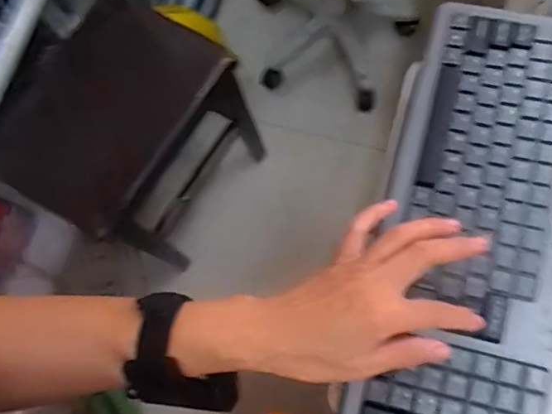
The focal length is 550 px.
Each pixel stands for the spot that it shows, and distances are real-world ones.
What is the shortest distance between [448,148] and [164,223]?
745mm

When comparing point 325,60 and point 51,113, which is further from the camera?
point 325,60

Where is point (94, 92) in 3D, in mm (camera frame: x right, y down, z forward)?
(-320, -206, 1032)

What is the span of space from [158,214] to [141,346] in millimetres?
728

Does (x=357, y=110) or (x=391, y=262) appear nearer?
(x=391, y=262)

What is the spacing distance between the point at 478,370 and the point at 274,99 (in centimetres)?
109.8

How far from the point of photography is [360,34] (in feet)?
4.35

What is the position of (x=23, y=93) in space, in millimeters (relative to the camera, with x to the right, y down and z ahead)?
(-444, -202, 1046)

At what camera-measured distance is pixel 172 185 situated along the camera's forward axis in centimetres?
107.3

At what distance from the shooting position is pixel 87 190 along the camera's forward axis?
1.10 meters

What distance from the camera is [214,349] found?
35.9cm

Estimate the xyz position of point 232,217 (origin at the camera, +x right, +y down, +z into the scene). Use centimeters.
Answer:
(-10.5, 2.6, 140.9)

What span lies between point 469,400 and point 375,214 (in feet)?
0.52

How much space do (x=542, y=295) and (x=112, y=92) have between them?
0.83 metres

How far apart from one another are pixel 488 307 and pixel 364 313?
0.13m

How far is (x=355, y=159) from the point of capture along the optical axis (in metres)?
1.36

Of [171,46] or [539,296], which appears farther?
[171,46]

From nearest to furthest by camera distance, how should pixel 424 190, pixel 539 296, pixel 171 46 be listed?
pixel 539 296 → pixel 424 190 → pixel 171 46

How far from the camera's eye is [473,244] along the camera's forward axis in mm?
381

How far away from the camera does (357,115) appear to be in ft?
4.45

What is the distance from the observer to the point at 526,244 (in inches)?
16.66

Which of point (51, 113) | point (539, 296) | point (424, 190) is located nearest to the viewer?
point (539, 296)

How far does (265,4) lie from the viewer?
1415mm
